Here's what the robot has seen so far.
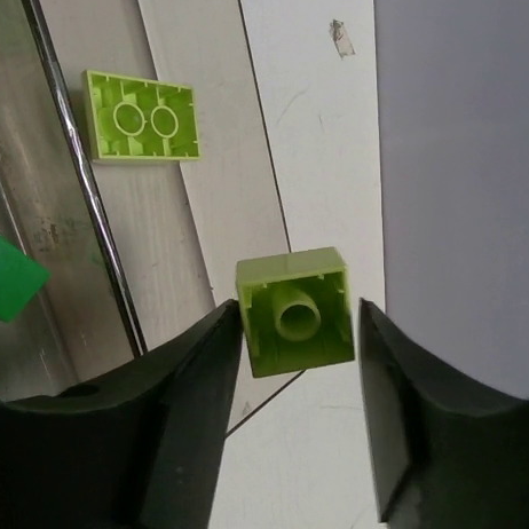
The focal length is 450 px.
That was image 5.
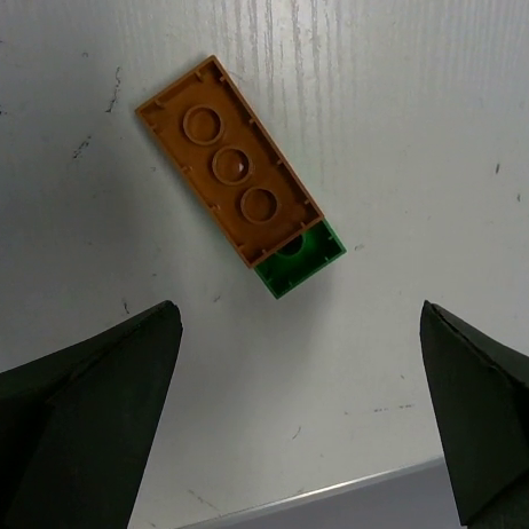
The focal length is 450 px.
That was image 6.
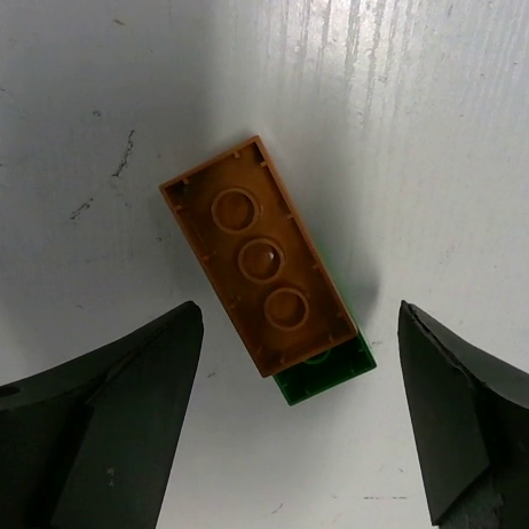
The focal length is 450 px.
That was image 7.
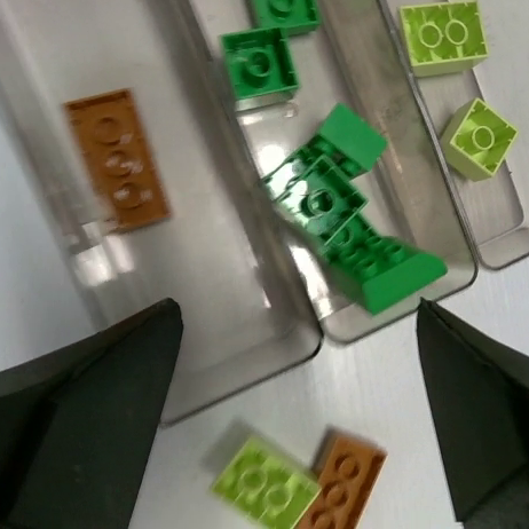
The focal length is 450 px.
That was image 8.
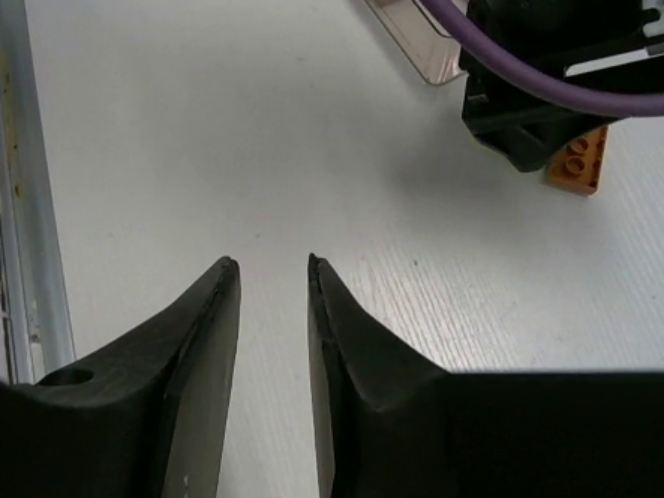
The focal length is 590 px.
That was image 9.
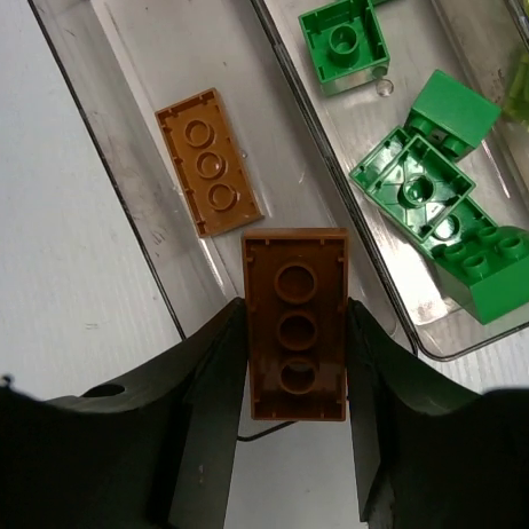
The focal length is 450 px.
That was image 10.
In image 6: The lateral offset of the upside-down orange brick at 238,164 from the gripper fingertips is 0.8 inches to the left.
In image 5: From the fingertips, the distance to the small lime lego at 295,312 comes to 0.3 inches.
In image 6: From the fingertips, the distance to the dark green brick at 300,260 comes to 0.9 inches.
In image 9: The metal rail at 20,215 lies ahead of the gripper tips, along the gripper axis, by 7.0 inches.
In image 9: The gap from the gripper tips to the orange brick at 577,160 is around 12.7 inches.
